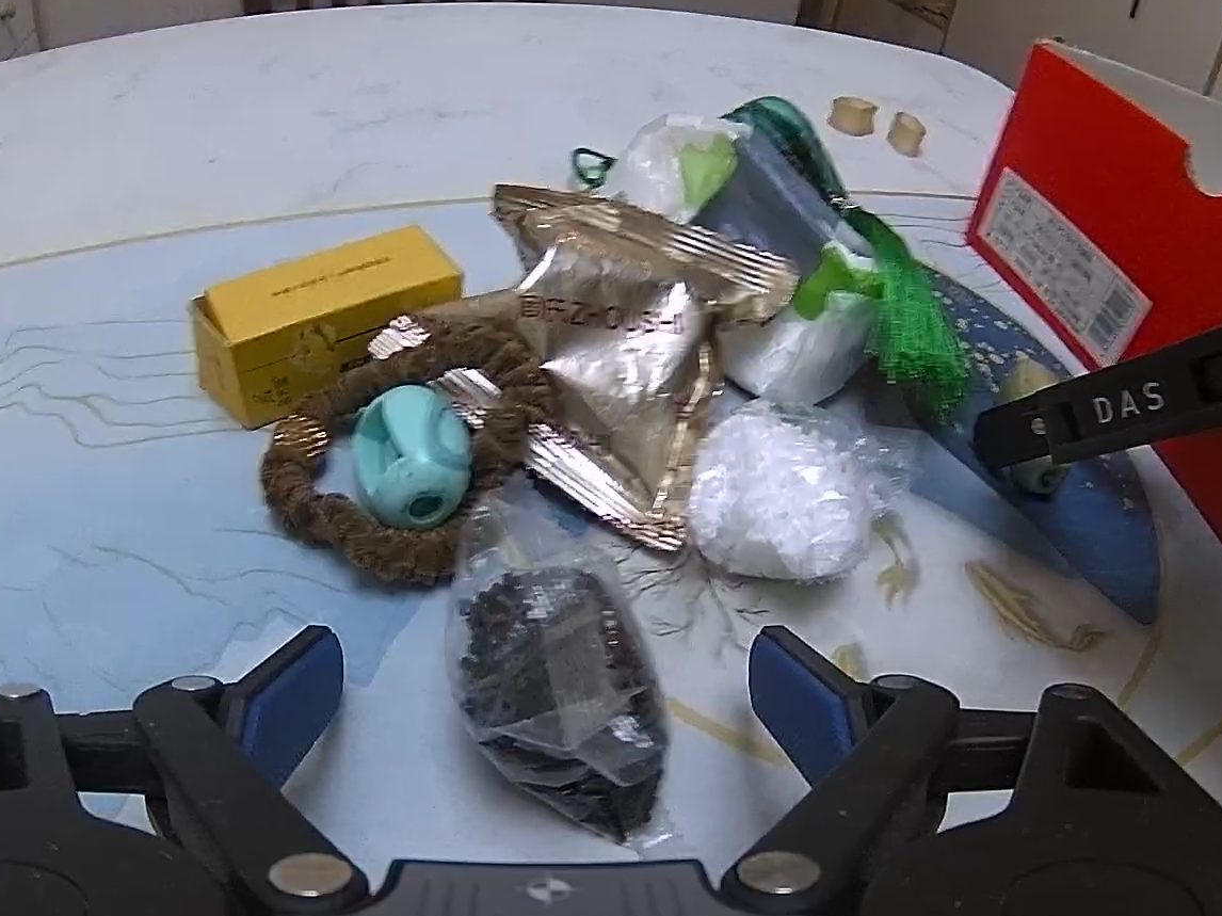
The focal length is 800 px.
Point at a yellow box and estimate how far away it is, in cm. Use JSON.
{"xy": [278, 332], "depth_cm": 19.8}
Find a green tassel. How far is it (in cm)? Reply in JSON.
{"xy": [918, 351], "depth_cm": 21.1}
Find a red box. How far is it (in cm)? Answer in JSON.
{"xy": [1138, 207], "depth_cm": 23.5}
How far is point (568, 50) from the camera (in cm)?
45.3
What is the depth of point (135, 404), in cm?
21.6
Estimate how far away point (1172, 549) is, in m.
0.212
